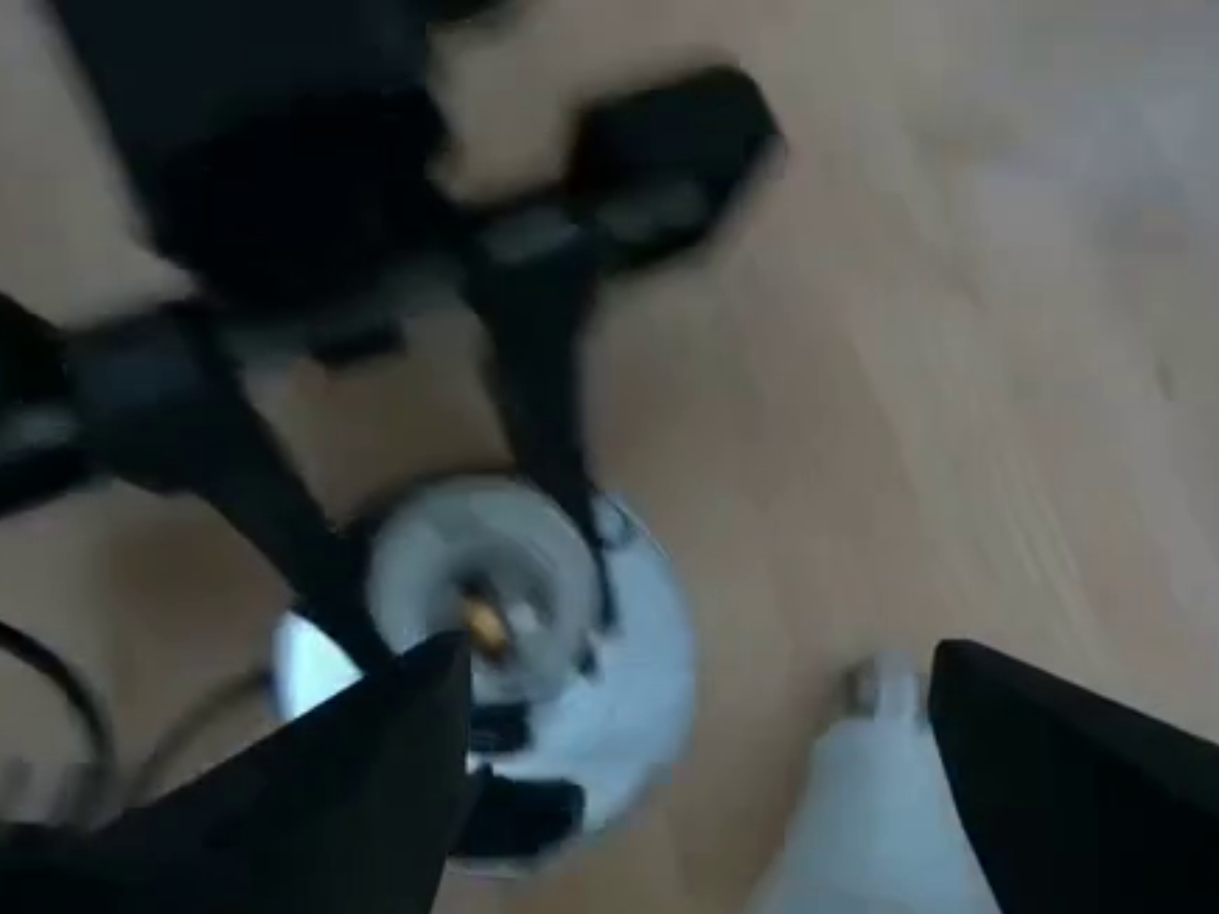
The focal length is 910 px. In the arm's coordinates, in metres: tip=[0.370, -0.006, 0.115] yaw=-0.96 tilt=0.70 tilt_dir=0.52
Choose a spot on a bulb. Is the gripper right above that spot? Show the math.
Bulb: pixel (858, 814)
Spot straight below the gripper: (617, 745)
Error right in the picture ≈ 0.060 m
Error up in the picture ≈ -0.016 m
Picture right, in the arm's axes = (cos(yaw), sin(yaw)) = (cos(-0.96), sin(-0.96)) = (0.574, -0.819)
Picture up, in the arm's axes = (-sin(yaw), cos(yaw)) = (0.819, 0.574)
Move = error right × picture right + error up × picture up = 0.060 × (0.574, -0.819) + (-0.016) × (0.819, 0.574) = (0.021, -0.058) m
Target = tip + move = (0.370, -0.006) + (0.021, -0.058) = (0.391, -0.064) m
Distance to move = √(0.021² + (-0.058)²) = 0.062 m
Lined up (within 0.02 m)? 0.062 ≥ 0.02, so no
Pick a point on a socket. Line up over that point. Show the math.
Socket: pixel (494, 632)
Spot straight below the gripper: (617, 745)
Error right in the picture ≈ -0.029 m
Error up in the picture ≈ 0.024 m
Picture right, in the arm's axes = (cos(yaw), sin(yaw)) = (cos(-0.96), sin(-0.96)) = (0.574, -0.819)
Picture up, in the arm's axes = (-sin(yaw), cos(yaw)) = (0.819, 0.574)
Move = error right × picture right + error up × picture up = -0.029 × (0.574, -0.819) + 0.024 × (0.819, 0.574) = (0.003, 0.038) m
Target = tip + move = (0.370, -0.006) + (0.003, 0.038) = (0.373, 0.032) m
Distance to move = √(0.003² + 0.038²) = 0.038 m
Lined up before moving (within 0.02 m)? 0.038 ≥ 0.02, so no
